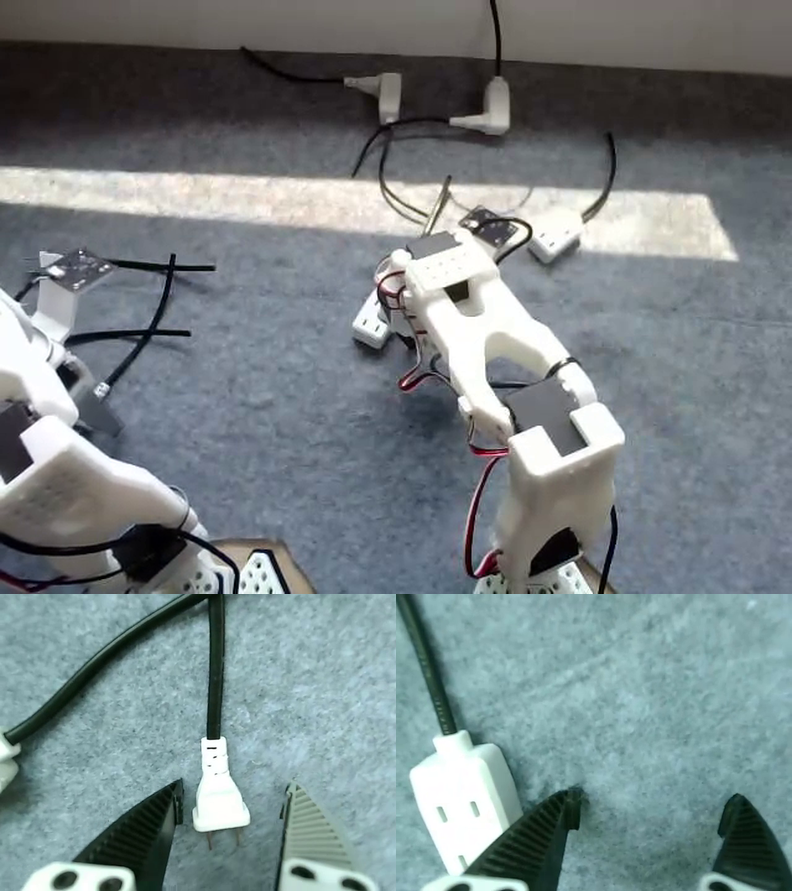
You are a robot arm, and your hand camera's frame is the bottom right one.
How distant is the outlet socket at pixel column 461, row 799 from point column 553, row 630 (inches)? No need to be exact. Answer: 3 inches
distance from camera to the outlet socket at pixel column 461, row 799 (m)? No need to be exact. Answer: 0.10 metres
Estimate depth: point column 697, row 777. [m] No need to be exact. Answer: 0.12 metres
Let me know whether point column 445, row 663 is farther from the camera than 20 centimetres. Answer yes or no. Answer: no
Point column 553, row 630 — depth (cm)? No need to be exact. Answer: 9 centimetres
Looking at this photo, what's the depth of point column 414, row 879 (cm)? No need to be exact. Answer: 14 centimetres
